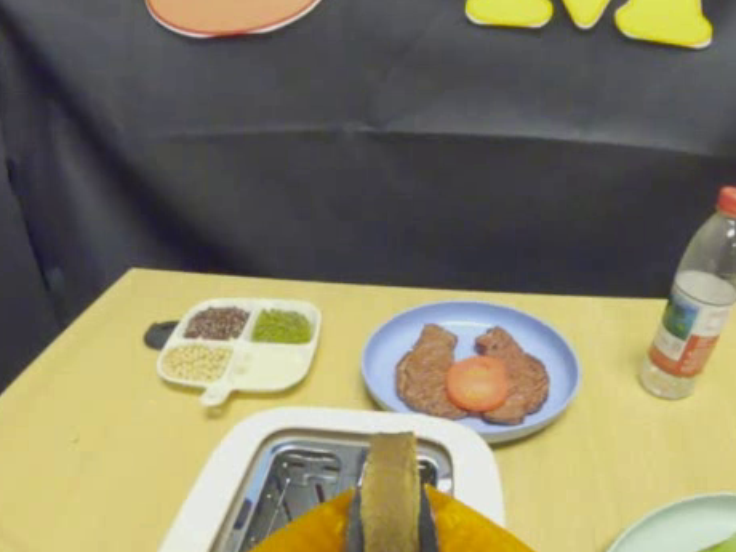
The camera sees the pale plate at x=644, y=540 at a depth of 27.4 centimetres.
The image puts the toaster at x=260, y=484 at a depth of 19.1 centimetres.
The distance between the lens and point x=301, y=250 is 77.3 centimetres.
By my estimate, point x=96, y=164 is 71.7 centimetres from the camera.
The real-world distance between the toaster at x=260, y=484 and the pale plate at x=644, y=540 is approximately 27.3 centimetres.
